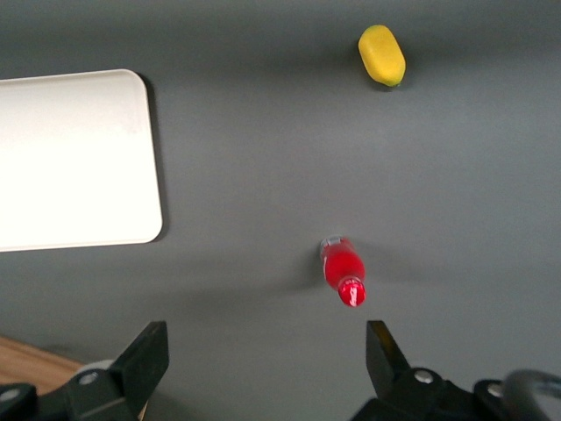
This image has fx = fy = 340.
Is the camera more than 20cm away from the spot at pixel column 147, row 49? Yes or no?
yes
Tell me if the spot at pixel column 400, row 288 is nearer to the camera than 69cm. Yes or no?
yes
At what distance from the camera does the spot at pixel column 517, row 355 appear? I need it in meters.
0.549m
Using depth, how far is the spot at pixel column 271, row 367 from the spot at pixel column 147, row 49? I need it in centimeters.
54.5cm
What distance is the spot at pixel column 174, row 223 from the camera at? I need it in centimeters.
54.0cm
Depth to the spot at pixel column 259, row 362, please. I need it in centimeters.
56.8cm
